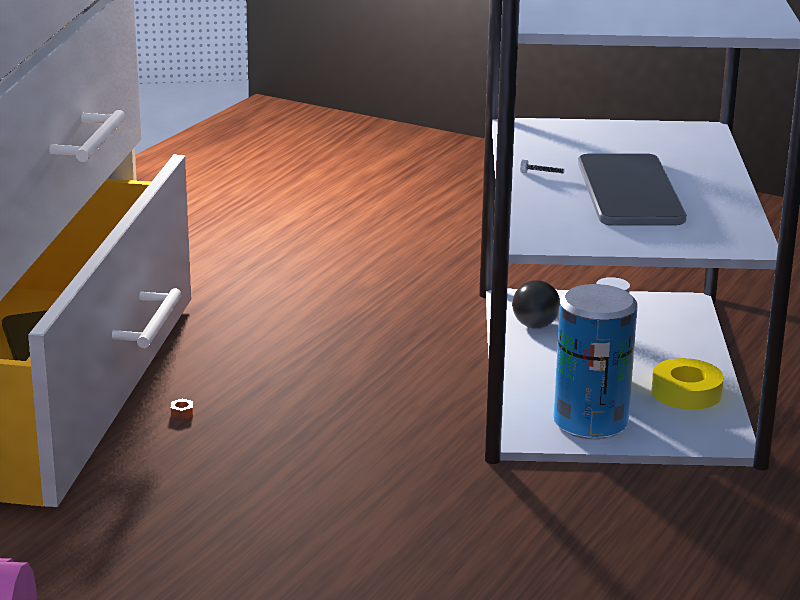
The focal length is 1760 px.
the surface at column 714, row 417 depth value - 1.56 m
the ball at column 536, row 304 camera range - 1.69 m
line length the ball at column 536, row 304 to the can at column 595, row 361 - 0.21 m
the surface at column 683, row 110 vs the nut at column 181, row 409 nearer - the nut at column 181, row 409
